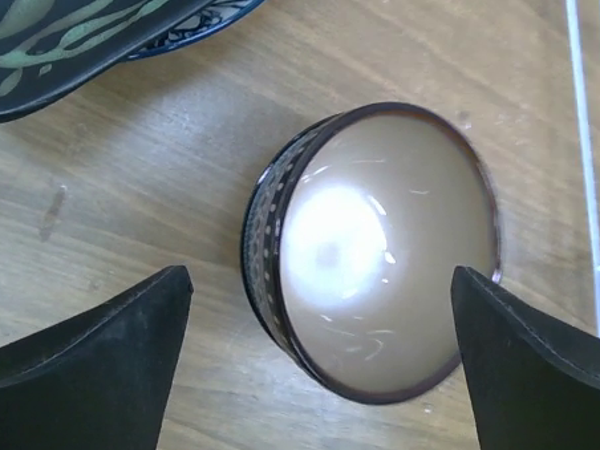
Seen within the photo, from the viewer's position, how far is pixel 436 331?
21.6 cm

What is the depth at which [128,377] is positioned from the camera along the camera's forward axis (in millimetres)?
114

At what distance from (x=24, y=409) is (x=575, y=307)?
1.048ft

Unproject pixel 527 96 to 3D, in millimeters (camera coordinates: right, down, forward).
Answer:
(134, -76, 294)

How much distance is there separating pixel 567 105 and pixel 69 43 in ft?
0.890

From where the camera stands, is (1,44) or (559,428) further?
(1,44)

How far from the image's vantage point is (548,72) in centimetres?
29.6

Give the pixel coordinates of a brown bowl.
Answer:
(372, 251)

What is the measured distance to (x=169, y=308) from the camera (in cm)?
13.9

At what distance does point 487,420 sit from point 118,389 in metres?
0.081

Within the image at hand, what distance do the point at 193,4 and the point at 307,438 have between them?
0.215 metres

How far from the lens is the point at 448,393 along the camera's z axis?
0.295m

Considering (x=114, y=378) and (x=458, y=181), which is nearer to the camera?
(x=114, y=378)

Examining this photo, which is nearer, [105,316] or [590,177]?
[105,316]

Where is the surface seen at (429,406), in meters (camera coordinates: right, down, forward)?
(0.074, 0.104, 0.292)

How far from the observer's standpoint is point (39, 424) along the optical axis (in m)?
0.082

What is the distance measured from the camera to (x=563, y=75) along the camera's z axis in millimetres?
299

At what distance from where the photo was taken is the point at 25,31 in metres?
0.166
